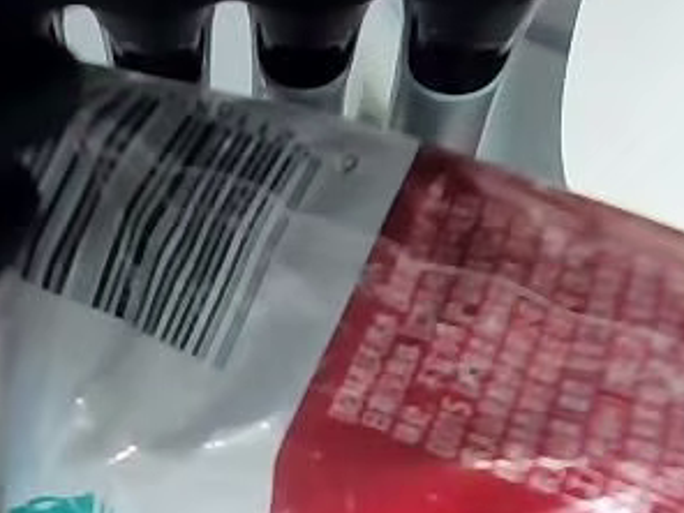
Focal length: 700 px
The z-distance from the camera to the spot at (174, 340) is 70 mm.
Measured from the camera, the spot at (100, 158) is 75 mm away.
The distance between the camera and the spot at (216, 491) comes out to 68 mm.
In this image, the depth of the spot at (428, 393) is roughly 70 mm.
